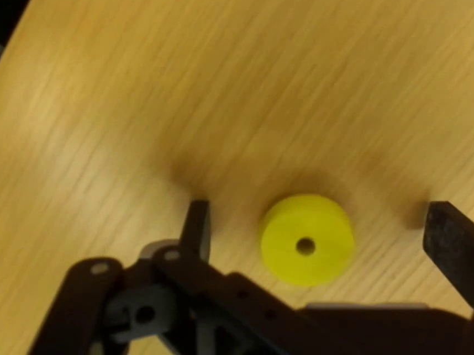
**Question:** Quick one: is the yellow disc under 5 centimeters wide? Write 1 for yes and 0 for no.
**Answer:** 1

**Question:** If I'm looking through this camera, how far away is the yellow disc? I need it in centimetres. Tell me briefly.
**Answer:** About 14.8 centimeters from the camera.

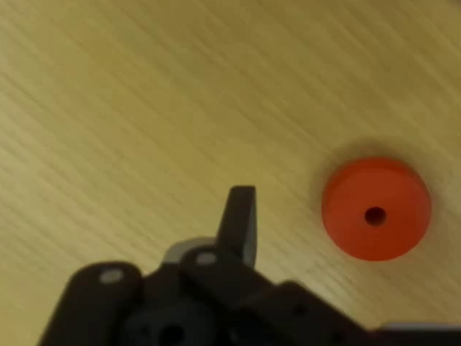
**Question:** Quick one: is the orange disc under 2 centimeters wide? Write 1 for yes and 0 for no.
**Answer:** 0

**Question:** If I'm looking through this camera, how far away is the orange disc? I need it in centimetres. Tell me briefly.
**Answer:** About 17.6 centimeters from the camera.

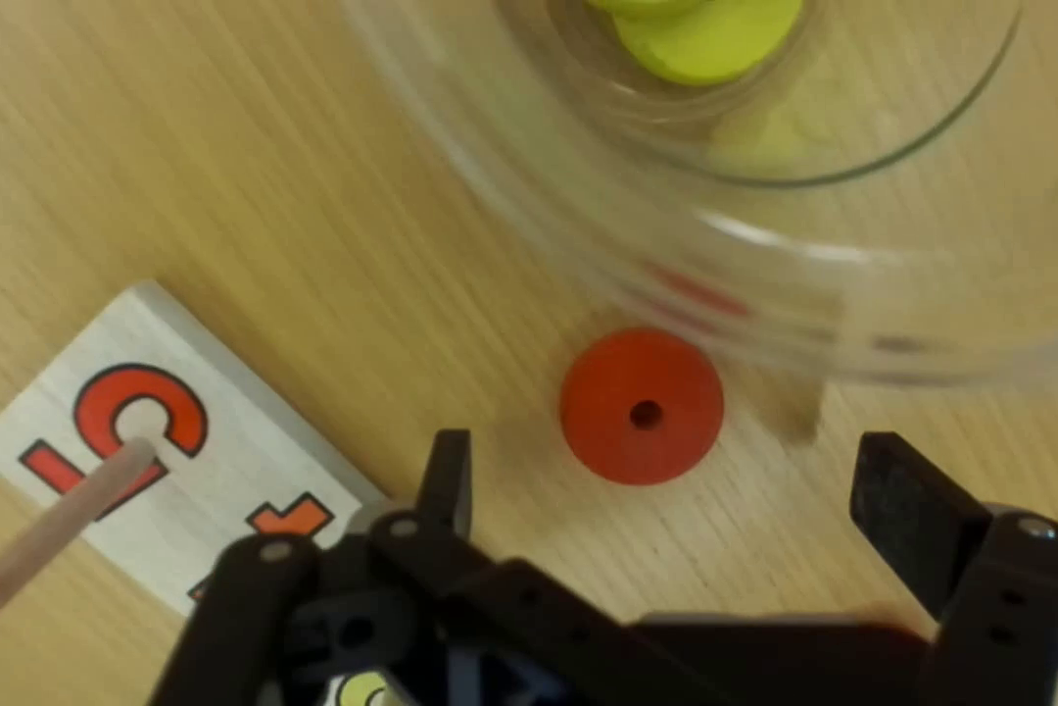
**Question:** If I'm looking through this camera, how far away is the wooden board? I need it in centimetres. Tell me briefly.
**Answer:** About 15.3 centimeters from the camera.

